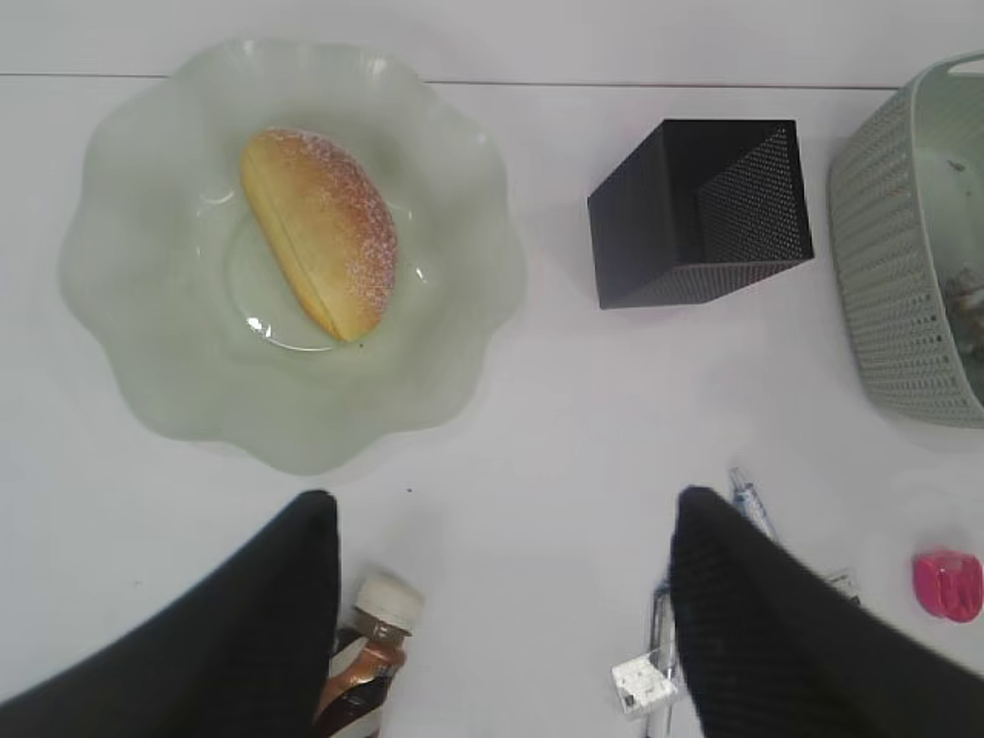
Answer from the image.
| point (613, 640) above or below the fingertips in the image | below |
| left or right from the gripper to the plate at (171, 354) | left |
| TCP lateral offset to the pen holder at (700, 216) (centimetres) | right 12.3 |
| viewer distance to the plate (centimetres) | 37.5 |
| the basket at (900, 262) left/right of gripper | right |
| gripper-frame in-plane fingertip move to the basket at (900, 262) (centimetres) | right 22.2, then down 3.7 |
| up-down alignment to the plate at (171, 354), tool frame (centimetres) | down 6.6 |
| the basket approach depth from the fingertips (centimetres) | 31.3 |
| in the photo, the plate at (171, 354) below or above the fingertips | above |
